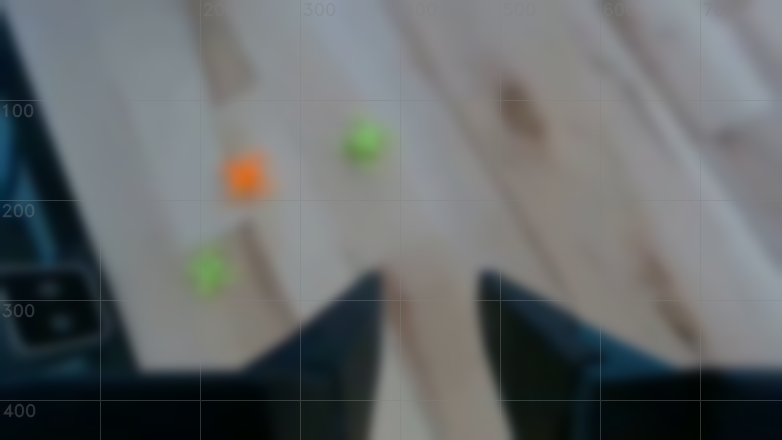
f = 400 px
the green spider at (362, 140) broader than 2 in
no

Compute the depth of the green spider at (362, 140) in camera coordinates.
It's roughly 8.6 in from the lens.

